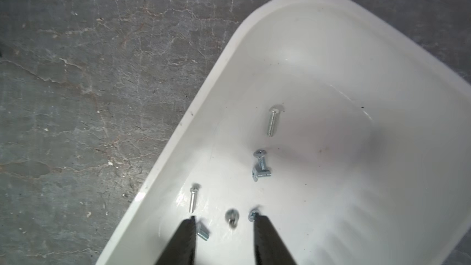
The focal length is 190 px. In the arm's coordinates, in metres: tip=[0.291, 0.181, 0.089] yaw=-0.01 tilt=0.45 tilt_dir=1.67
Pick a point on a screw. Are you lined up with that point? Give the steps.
Screw: at (274, 110)
Going straight down, the gripper lands at: (230, 184)
Gap right in the picture ≈ 0.038 m
Gap up in the picture ≈ 0.063 m
Picture right, in the arm's axes = (cos(yaw), sin(yaw)) = (cos(-0.01), sin(-0.01)) = (1.000, -0.010)
Picture up, in the arm's axes = (-sin(yaw), cos(yaw)) = (0.010, 1.000)
Move = gap right * picture right + gap up * picture up = 0.038 * (1.000, -0.010) + 0.063 * (0.010, 1.000) = (0.039, 0.063) m
Goal = tip + move = (0.291, 0.181) + (0.039, 0.063) = (0.330, 0.244) m
Length of the move = sqrt(0.039^2 + 0.063^2) = 0.074 m
Lined up (within 0.02 m)? 0.074 >= 0.02, so no
